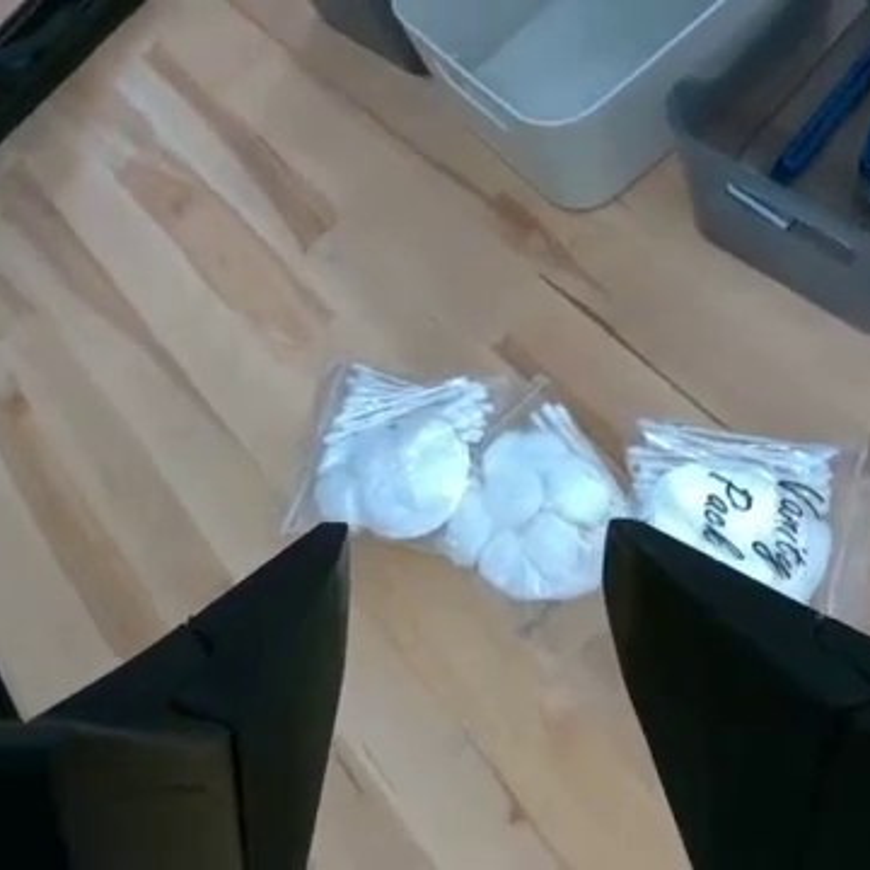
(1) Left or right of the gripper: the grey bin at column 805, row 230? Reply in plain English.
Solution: That's right.
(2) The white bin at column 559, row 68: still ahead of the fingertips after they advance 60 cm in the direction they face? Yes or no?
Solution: No
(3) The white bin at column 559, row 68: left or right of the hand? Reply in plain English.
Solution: The white bin at column 559, row 68? right.
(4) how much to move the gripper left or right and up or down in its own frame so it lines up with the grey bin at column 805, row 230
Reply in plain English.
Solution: Move the gripper 13.9 cm to the right and 2.2 cm up.
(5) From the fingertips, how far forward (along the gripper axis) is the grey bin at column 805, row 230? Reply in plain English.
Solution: The grey bin at column 805, row 230 is 21.5 cm ahead.
